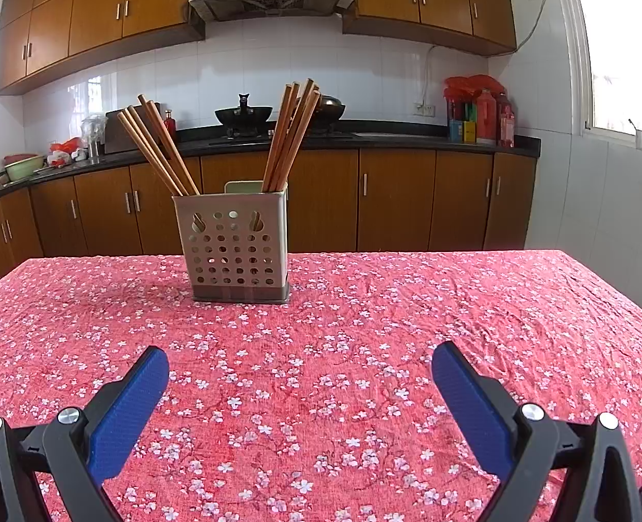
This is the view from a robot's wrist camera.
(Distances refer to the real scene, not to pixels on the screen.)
> How far is point x=343, y=175 from point x=399, y=47?
115.4 centimeters
> Who's farther from the camera here, point x=399, y=47 or point x=355, y=340?
point x=399, y=47
> the depth at point x=487, y=285?
45.2 centimeters
> How far away from the viewer does point x=353, y=25 sit?
153.1 centimeters
> Figure out whether point x=376, y=311 or point x=513, y=273 is nearer the camera.
point x=376, y=311
> depth of point x=343, y=175
151.9 centimeters
